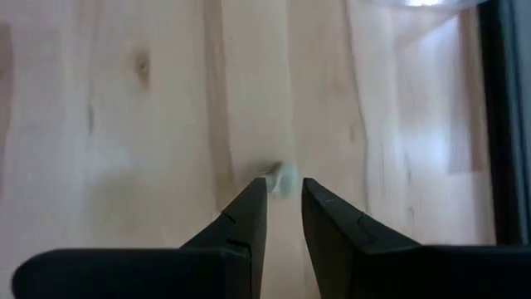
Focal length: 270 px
- How far does the arm still need to advance before the fingertips are even with the small tan-grey trinket located at (283, 179)? (in centimeters)
= 4.6
- pointing line of jaws within 4 centimetres of the small tan-grey trinket located at (283, 179)
(yes/no)
= Yes
